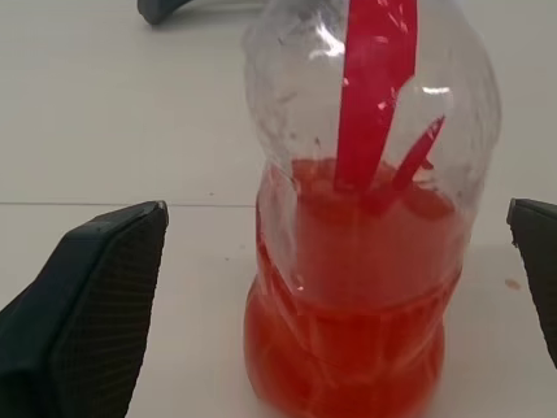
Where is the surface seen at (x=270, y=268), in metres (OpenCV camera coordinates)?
(-0.002, 0.015, 0.133)

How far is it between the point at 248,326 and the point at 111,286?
0.082 meters

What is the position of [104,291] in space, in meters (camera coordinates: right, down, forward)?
(-0.024, 0.011, 0.072)

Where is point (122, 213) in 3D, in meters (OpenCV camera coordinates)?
(-0.027, 0.001, 0.090)

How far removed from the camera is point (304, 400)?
0.138 metres

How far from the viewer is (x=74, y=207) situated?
23.6 cm

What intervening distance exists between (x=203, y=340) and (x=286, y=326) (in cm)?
5.1

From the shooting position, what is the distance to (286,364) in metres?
0.139

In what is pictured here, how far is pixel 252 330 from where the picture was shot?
0.149m

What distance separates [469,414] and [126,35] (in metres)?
0.360

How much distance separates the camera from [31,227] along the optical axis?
225 millimetres

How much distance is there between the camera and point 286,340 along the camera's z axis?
137mm

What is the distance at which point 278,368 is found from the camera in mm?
140

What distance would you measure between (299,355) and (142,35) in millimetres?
334

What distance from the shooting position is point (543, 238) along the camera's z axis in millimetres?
88

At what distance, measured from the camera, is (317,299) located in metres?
0.122
